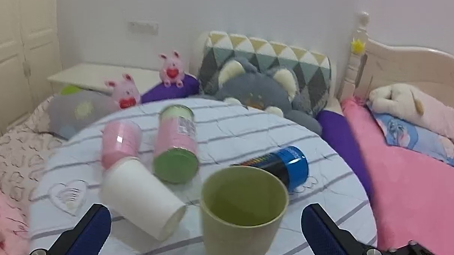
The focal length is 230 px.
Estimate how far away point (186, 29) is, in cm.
128.0
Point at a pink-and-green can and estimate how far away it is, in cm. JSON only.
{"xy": [177, 151], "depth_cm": 30.4}
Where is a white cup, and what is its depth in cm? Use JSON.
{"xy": [142, 199], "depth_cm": 23.4}
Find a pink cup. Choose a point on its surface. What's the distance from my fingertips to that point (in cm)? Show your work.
Where the fingertips would meet: pixel (203, 199), depth ≈ 13.1 cm
Pink cup: pixel (120, 141), depth ≈ 32.0 cm
Forward = object depth - fingertip depth = 32.0 - 13.1 = 18.9 cm
Right of the fingertips ≈ -12.1 cm
Down from the fingertips ≈ -3.1 cm
Total distance = √(forward² + right² + down²) = √(18.9² + (-12.1)² + (-3.1)²) = 22.7 cm
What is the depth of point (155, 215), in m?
0.23
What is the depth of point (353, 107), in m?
1.03
